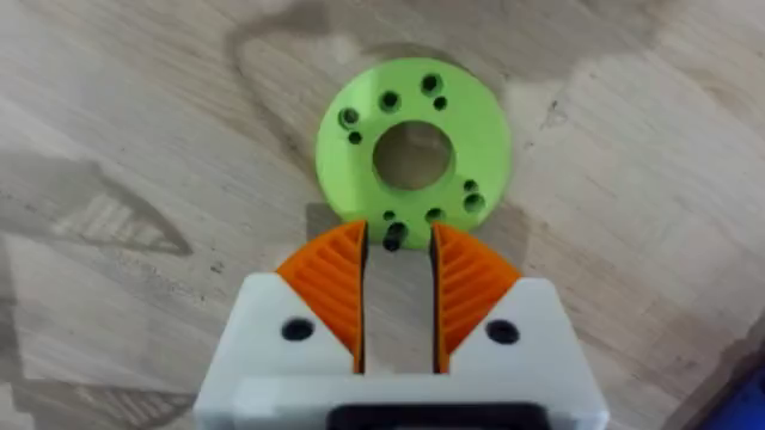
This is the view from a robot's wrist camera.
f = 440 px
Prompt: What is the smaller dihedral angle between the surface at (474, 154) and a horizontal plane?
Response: 1 deg

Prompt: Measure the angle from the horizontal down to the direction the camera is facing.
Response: 69 deg

